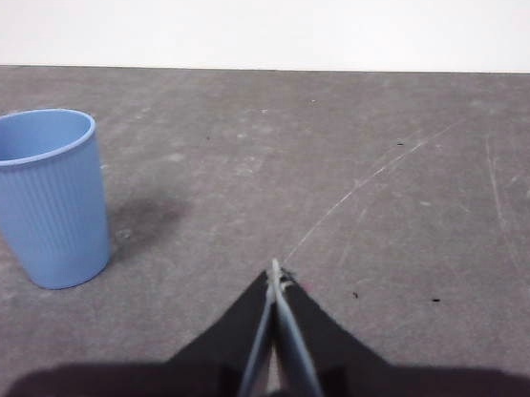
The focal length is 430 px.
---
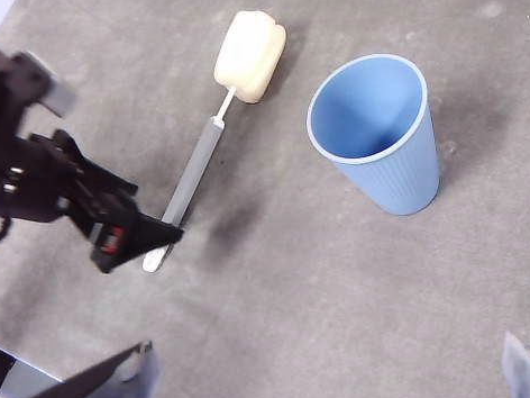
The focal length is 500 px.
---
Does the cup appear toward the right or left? Right.
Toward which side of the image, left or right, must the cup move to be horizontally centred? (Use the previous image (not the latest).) Right.
